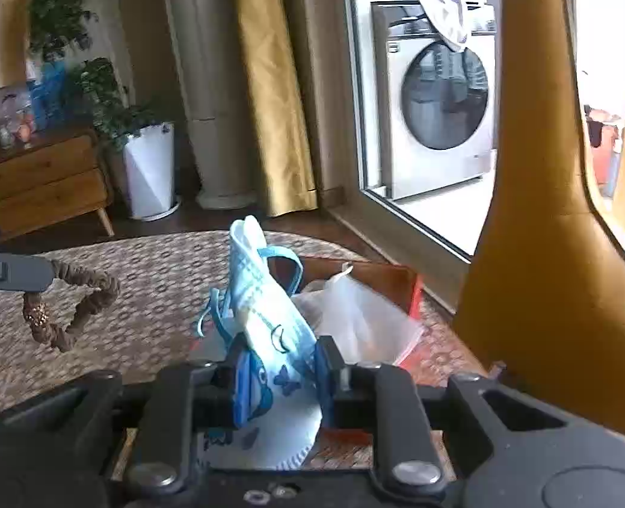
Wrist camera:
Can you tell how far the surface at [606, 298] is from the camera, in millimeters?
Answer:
around 504 millimeters
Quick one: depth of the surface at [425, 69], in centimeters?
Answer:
around 162.6 centimeters
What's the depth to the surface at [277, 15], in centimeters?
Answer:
around 139.5 centimeters
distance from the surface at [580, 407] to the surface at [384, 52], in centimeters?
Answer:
around 139.1 centimeters
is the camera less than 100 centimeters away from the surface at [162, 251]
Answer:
yep
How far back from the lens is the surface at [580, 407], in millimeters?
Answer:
around 522 millimeters
